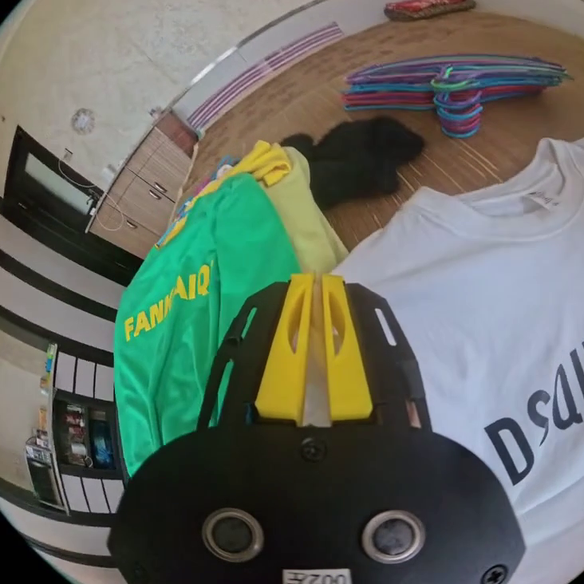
sensor-to-spot at pixel (x=333, y=179) distance = 347 mm.
the spot at pixel (x=198, y=108) farther than the spot at pixel (x=169, y=400) by = 1207 mm.
lens-to-spot at pixel (x=213, y=293) distance = 358 mm.
nearest pick (the spot at pixel (x=222, y=122), the spot at pixel (x=358, y=133)) = The spot at pixel (x=358, y=133).
